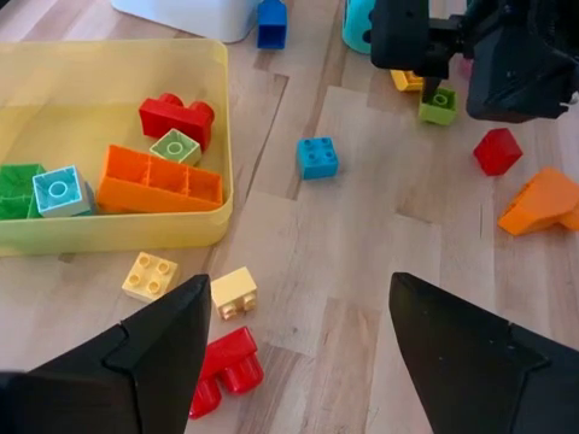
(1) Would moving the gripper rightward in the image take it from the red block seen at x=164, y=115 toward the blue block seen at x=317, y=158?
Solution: yes
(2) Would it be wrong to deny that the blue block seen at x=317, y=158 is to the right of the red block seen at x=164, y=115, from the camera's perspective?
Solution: yes
